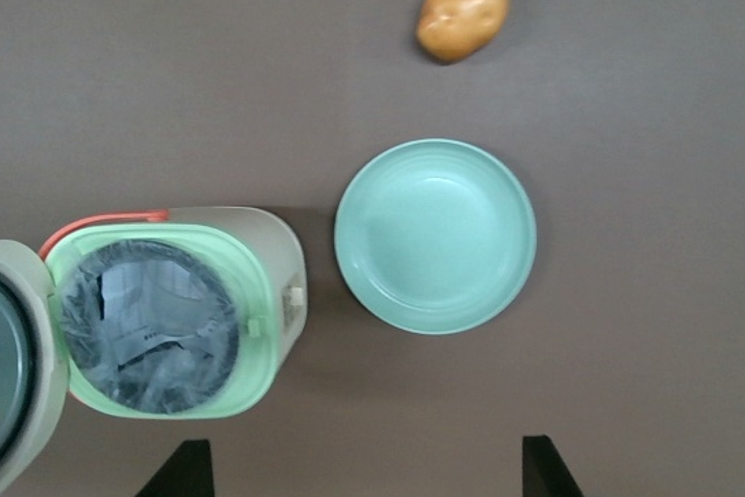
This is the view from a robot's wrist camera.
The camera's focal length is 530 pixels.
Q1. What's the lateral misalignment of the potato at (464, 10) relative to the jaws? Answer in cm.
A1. right 5.9

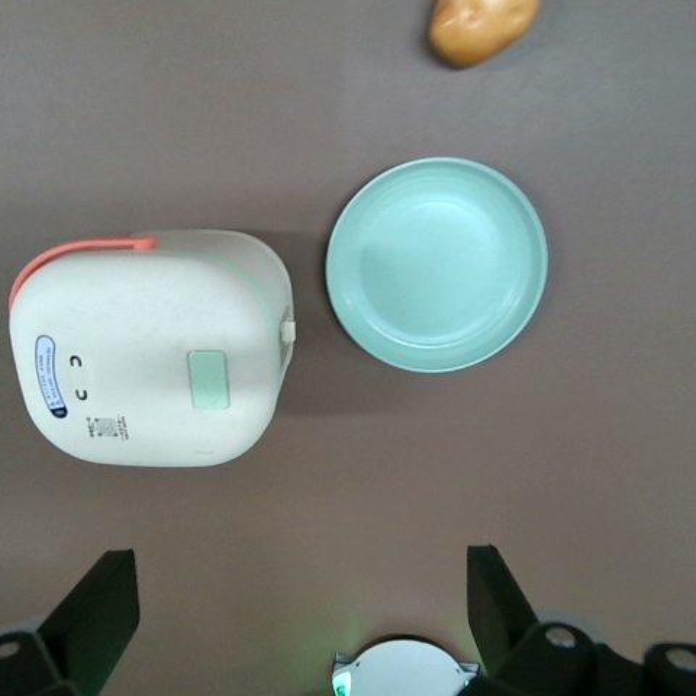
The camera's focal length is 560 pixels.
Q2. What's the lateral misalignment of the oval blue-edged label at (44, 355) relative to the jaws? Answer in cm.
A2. left 19.9

